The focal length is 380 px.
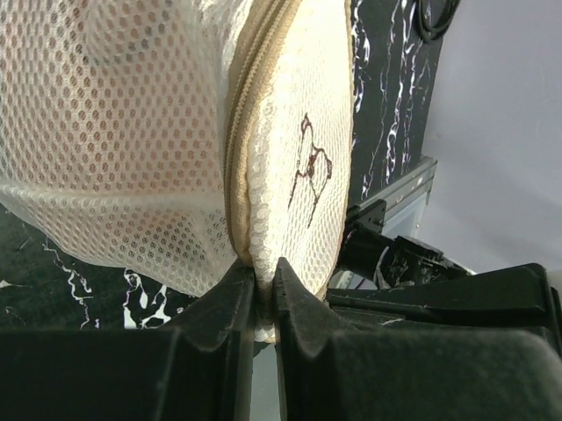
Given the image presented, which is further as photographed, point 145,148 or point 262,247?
point 145,148

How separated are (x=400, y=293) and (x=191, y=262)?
122 mm

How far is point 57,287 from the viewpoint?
23.1 centimetres

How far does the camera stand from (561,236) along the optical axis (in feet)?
1.946

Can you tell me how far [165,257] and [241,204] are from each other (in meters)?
0.066

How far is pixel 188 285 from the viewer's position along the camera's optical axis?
169 millimetres

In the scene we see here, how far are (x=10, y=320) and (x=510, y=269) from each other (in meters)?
0.286

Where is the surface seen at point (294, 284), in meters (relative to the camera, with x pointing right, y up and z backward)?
(0.004, -0.021, -0.107)

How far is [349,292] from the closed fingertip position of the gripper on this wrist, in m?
0.090

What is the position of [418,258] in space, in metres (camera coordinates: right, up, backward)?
(0.154, -0.054, -0.430)

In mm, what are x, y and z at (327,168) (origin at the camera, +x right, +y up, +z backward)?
(22, 20, -181)

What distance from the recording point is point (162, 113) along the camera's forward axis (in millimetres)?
143

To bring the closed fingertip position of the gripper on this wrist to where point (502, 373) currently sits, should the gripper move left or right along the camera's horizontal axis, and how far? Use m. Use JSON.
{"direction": "right", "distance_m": 0.025}

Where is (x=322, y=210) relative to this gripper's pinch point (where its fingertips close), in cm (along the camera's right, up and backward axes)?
(2.7, 1.9, -3.5)

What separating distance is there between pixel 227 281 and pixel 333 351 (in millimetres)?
79

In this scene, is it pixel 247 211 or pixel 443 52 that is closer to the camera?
pixel 247 211

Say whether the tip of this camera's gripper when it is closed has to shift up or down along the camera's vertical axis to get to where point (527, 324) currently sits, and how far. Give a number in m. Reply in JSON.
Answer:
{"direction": "down", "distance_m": 0.039}

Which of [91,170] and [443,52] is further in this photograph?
[443,52]

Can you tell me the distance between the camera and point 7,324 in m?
0.215

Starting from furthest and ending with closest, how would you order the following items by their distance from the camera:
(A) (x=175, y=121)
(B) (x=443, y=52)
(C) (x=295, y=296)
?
(B) (x=443, y=52) > (A) (x=175, y=121) > (C) (x=295, y=296)

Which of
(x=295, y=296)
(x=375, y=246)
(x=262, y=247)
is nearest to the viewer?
(x=295, y=296)

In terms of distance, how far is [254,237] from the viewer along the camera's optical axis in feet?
0.387

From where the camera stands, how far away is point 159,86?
140 millimetres

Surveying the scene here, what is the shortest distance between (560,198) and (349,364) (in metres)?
0.683

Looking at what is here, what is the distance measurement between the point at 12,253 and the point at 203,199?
13.4cm

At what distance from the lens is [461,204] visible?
2.237 feet

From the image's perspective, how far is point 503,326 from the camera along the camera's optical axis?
0.200 metres
